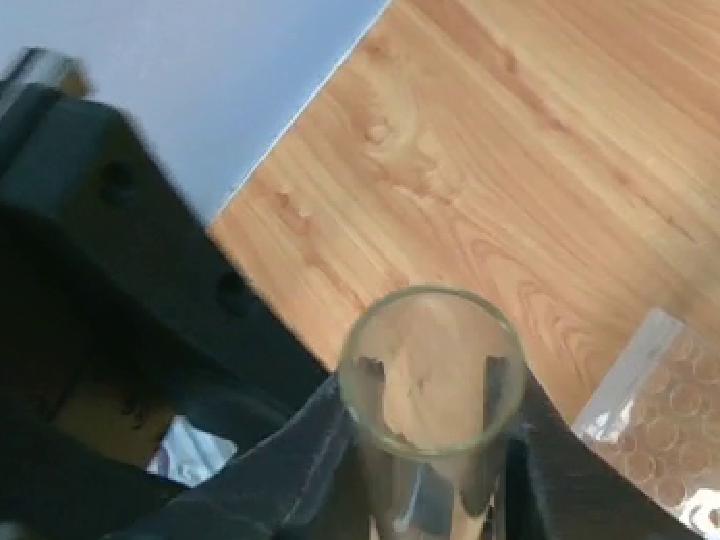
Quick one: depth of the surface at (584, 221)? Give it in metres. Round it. 0.49 m
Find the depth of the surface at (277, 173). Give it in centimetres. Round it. 64 cm
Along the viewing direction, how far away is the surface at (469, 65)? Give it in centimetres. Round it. 56 cm
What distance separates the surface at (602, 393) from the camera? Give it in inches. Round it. 18 in
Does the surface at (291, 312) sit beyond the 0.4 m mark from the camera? yes
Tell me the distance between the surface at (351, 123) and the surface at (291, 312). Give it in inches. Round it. 5 in
